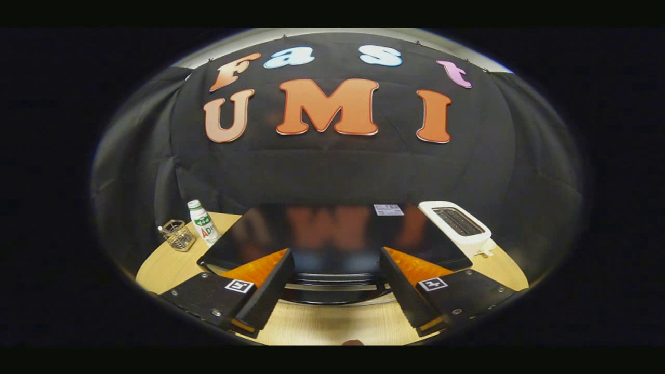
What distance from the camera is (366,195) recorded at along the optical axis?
0.648m

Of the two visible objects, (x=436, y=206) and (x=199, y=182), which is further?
(x=199, y=182)

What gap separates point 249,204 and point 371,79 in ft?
2.550

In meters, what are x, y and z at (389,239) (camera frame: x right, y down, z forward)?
(0.073, 0.078, 0.215)

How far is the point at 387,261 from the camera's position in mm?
124

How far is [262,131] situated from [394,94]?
521mm

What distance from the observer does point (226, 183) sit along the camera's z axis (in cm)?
64.8

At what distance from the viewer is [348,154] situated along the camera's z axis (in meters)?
0.587

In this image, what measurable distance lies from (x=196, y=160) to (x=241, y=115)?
0.385 meters

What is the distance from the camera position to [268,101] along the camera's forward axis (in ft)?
1.649

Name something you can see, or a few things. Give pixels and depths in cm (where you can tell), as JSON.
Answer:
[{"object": "black toaster oven", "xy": [332, 234], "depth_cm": 23.0}, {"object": "white slot toaster", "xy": [460, 226], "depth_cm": 28.4}, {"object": "round wooden table", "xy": [161, 265]}, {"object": "metal door handle", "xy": [330, 286], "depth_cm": 14.2}, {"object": "green cap", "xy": [195, 205], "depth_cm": 31.1}, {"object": "small wire basket", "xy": [177, 235]}]

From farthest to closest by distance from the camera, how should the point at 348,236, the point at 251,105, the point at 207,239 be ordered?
the point at 251,105 > the point at 207,239 > the point at 348,236

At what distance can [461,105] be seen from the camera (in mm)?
470

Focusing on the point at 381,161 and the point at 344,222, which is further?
the point at 381,161

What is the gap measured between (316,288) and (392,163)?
55.5 cm

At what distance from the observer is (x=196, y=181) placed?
0.653 m

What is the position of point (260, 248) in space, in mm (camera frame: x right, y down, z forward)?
(-99, 86, 188)

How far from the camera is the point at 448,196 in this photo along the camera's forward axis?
63.5cm
